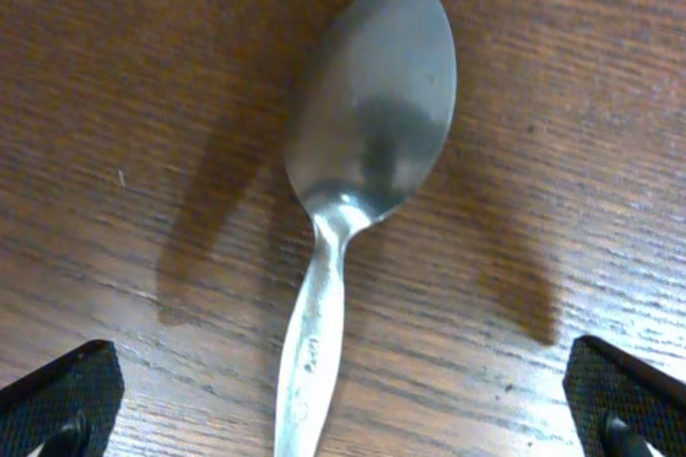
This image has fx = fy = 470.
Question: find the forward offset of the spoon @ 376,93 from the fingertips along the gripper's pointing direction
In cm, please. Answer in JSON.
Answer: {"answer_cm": 1.2}

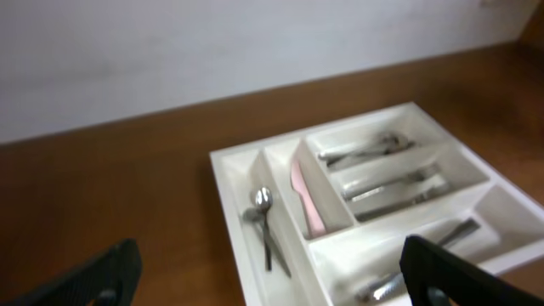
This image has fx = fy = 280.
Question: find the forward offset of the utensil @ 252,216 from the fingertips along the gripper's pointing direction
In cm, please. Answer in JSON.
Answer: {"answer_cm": 29.3}

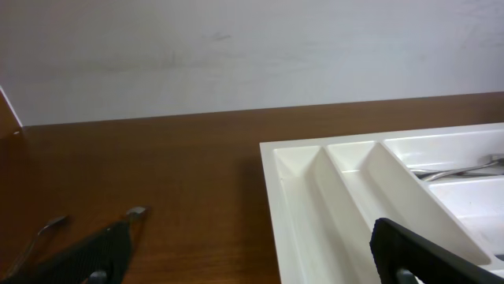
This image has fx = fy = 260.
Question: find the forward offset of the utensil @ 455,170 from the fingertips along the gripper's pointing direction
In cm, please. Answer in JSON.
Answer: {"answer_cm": 24.4}

